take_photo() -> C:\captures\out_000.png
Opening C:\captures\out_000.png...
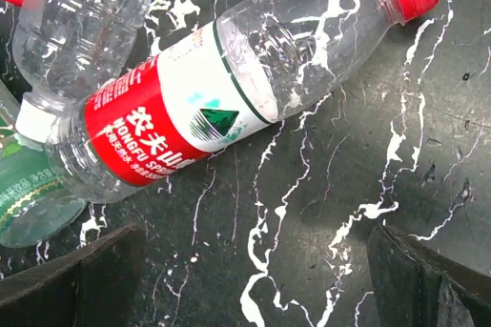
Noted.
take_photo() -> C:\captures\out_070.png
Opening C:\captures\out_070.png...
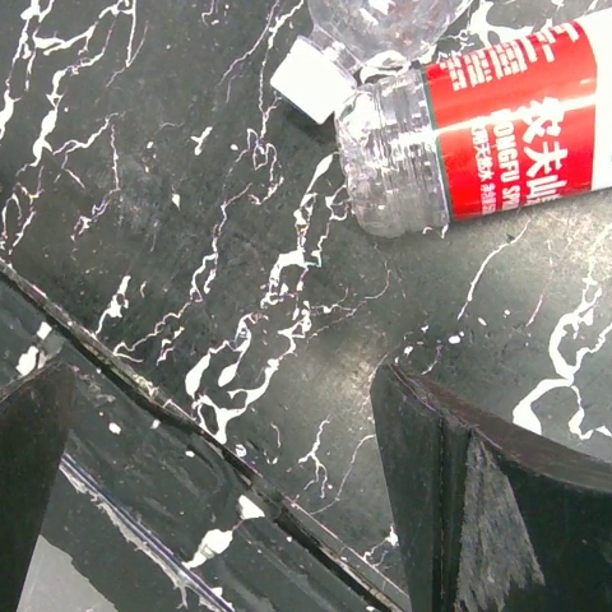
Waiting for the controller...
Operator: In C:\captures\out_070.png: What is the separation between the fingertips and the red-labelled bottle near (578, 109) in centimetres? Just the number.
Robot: 14.7
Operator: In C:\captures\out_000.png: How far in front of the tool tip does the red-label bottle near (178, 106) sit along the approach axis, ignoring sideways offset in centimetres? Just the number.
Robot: 8.1
